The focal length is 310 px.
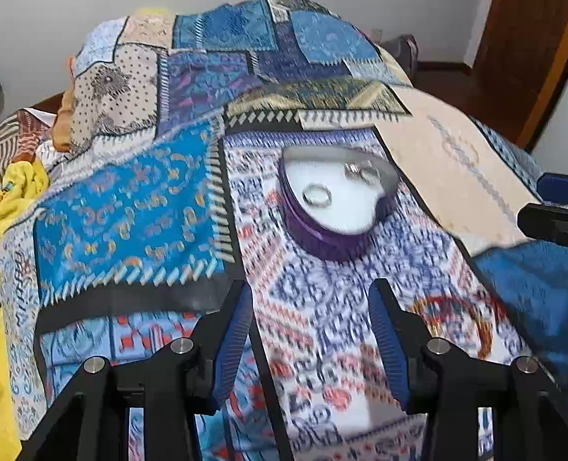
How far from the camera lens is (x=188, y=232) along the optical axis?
0.786ft

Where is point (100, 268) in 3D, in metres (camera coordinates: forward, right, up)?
(0.213, -0.146, -0.032)

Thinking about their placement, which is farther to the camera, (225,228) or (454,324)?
(225,228)

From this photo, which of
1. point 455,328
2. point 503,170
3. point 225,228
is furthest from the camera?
point 503,170

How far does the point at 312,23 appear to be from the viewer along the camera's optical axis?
0.660 metres

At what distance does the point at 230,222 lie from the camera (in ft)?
0.818

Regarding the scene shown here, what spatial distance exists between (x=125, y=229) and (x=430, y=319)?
252 mm

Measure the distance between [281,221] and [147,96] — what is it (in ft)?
1.486

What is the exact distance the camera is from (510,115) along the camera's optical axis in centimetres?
142.7

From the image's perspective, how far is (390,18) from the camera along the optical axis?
1.402 meters

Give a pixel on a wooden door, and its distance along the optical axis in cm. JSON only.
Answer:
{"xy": [541, 12], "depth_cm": 92.2}

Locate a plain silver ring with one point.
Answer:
(317, 194)

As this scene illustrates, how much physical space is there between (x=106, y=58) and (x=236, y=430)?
27.19 inches

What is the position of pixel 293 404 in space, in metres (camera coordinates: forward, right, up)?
(0.164, 0.004, -0.105)

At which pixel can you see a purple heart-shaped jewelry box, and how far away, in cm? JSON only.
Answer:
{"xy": [336, 238], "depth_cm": 20.3}

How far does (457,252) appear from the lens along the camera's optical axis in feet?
0.708

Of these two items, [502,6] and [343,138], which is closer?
[343,138]

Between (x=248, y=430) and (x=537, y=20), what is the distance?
2109mm

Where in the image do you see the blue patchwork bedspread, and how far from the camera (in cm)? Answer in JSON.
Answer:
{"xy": [135, 213], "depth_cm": 25.7}

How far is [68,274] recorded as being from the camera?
212 millimetres

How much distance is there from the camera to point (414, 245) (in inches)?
8.93
